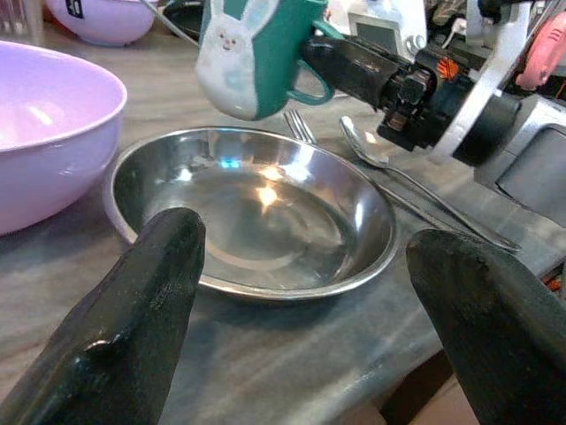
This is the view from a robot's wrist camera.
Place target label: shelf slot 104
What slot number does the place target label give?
The label gives shelf slot 104.
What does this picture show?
A robot gripper holds a green mug above a table with a shiny metal dish, cutlery and a purple bowl, seen from between two dark gripper fingers.
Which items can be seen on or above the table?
Metal dish, mug, purple bowls, fork, spoon
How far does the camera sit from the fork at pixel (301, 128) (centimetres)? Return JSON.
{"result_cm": 35.8}
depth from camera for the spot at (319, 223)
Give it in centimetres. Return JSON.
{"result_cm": 23.4}
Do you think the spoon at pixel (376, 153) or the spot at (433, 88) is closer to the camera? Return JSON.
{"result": "spot at (433, 88)"}
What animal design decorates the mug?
A white rabbit
